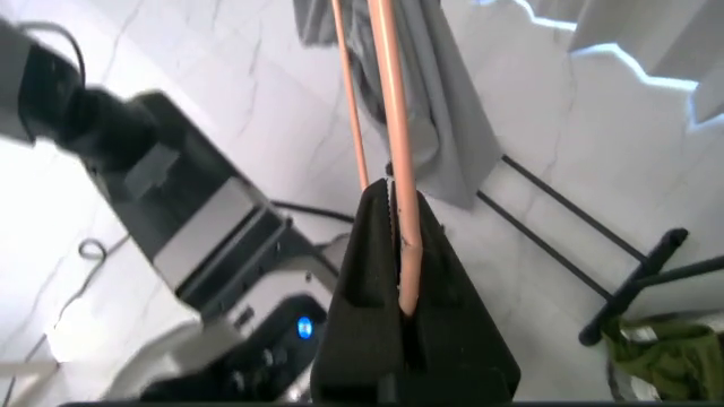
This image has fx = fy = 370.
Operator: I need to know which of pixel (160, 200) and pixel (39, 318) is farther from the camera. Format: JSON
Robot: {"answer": "pixel (39, 318)"}
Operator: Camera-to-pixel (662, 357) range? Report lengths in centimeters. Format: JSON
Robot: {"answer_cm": 50.9}
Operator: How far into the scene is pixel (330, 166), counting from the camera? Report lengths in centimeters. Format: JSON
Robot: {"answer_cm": 124.8}
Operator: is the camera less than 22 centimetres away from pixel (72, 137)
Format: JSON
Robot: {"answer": false}
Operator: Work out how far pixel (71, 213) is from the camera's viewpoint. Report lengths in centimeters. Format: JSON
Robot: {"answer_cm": 141.8}
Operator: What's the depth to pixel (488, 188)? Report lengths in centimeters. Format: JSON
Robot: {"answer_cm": 111.4}
